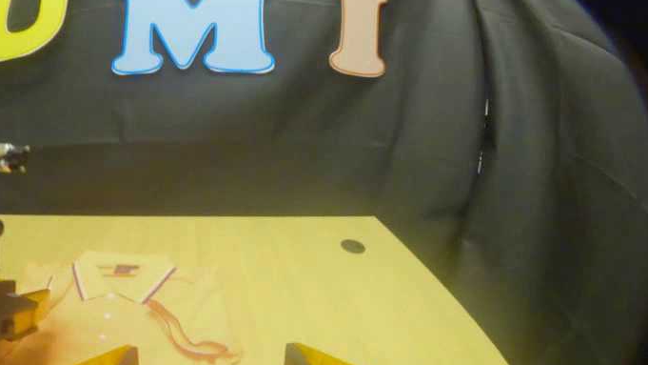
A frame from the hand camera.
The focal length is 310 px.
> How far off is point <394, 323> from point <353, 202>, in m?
0.400 meters
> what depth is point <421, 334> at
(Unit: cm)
40.8 centimeters
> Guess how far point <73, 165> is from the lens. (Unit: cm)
50.7 centimeters
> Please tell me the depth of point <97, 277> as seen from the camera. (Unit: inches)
13.6 inches
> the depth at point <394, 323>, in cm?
42.5 centimeters
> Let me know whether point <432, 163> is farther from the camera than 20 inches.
Yes
